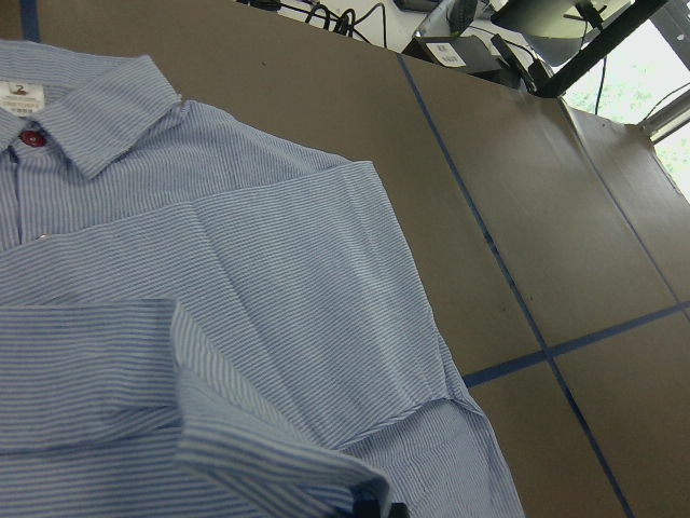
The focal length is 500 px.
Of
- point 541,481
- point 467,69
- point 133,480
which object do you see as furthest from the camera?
point 467,69

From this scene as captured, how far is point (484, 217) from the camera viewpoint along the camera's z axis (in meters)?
0.546

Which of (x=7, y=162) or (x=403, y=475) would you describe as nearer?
(x=7, y=162)

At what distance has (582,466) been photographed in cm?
43.1

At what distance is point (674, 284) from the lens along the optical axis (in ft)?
2.548

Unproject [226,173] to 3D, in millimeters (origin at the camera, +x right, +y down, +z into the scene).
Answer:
(-87, -65, 366)

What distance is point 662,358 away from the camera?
0.626 m

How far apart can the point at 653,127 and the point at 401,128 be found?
2.848ft

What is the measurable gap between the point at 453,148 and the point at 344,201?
0.221m

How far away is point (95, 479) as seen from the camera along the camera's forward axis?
222mm

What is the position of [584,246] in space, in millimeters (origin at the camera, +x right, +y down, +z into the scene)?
(314, -20, 657)

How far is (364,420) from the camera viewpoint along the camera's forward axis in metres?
0.307

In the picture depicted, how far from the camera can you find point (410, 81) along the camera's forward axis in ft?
1.984

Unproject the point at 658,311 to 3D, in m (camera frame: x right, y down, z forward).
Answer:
(0.431, 0.068, 0.689)

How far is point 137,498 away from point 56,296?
0.355 feet

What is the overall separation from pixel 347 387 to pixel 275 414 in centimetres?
11.9

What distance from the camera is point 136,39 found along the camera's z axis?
380 mm

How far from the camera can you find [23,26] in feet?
1.072

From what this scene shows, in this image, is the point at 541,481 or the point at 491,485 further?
the point at 541,481

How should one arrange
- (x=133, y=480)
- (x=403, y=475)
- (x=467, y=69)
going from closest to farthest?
(x=133, y=480), (x=403, y=475), (x=467, y=69)

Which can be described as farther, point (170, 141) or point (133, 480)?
point (170, 141)

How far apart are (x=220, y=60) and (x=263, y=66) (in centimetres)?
4.5

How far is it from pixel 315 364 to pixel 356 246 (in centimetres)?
11.7
